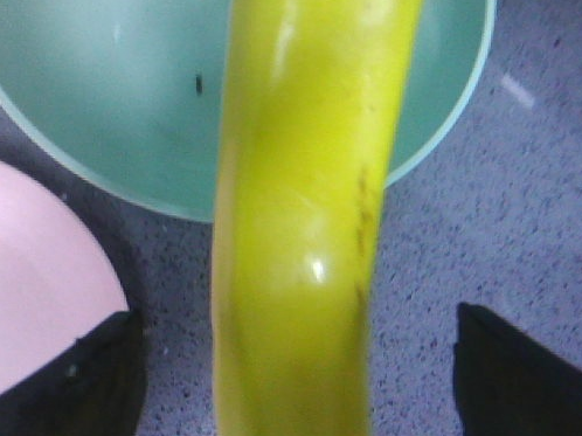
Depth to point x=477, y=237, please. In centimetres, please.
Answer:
approximately 31.4 cm
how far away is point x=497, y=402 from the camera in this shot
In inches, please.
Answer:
approximately 3.7 in
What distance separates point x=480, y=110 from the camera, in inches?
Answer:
approximately 12.9 in
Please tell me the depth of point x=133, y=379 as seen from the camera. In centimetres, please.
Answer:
approximately 10.5 cm
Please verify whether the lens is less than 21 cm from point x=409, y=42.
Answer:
yes
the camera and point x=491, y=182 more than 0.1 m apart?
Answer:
yes
